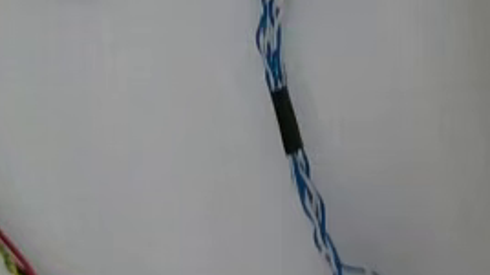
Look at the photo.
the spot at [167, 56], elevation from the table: 0 inches
